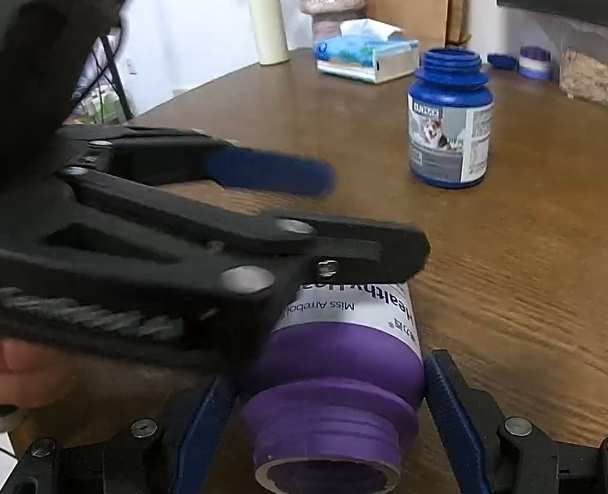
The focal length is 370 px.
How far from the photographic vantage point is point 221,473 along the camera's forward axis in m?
0.132

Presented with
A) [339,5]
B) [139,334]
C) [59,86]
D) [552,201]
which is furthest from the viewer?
[339,5]

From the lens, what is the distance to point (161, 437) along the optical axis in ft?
0.226

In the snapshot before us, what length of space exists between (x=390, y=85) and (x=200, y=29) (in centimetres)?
87.7

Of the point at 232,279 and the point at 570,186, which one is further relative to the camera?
the point at 570,186

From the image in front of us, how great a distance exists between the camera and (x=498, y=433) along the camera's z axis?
0.212ft

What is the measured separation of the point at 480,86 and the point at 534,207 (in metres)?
0.095

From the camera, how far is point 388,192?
266 millimetres

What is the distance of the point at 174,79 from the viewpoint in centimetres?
129.2

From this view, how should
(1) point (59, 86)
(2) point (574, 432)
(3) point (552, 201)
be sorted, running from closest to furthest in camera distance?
(1) point (59, 86)
(2) point (574, 432)
(3) point (552, 201)

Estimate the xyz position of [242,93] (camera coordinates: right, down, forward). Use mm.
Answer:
(-97, -237, 532)

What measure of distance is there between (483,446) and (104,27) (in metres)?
0.159

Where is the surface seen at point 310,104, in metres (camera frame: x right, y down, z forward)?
(0.007, -0.178, 0.439)

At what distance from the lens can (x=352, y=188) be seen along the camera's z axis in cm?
27.6

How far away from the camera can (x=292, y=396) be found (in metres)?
0.085

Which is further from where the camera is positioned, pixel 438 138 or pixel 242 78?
pixel 242 78

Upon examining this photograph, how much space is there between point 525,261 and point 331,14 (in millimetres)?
616

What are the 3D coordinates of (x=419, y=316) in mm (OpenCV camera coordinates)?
(58, 35, 179)

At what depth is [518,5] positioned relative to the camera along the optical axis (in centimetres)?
36.6

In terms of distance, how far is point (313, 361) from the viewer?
0.300ft

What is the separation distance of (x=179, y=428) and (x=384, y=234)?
7.4cm

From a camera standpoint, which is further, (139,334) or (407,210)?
(407,210)

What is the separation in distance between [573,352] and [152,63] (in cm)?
165.7
